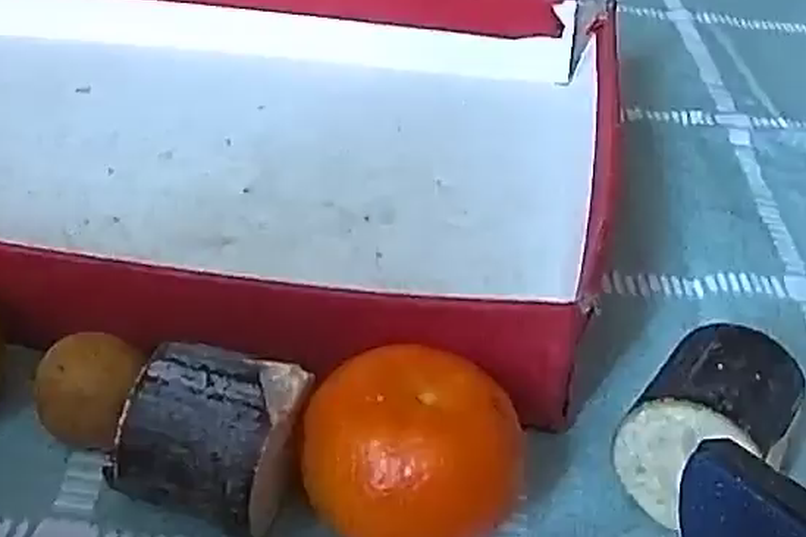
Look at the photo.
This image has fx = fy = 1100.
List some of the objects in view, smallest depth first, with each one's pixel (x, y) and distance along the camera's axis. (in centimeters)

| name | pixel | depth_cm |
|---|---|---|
| dark cut vegetable piece | [737, 383] | 21.0 |
| small brown fruit | [82, 383] | 22.7 |

